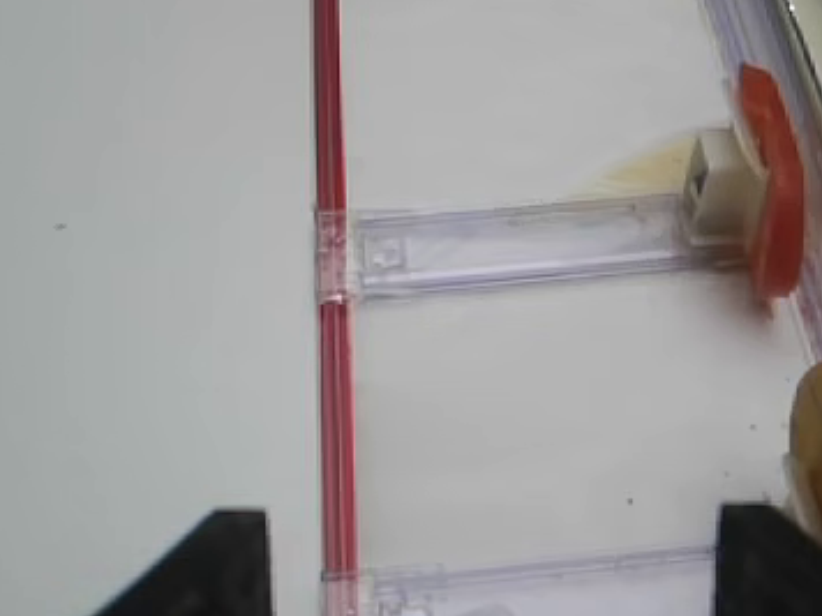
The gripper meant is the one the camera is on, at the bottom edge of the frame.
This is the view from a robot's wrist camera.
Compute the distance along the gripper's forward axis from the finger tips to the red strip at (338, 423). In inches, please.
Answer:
9.1 inches
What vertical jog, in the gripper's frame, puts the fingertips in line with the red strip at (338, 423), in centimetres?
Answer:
down 9.5 centimetres
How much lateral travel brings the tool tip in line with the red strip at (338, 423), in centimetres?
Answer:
left 4.7 centimetres
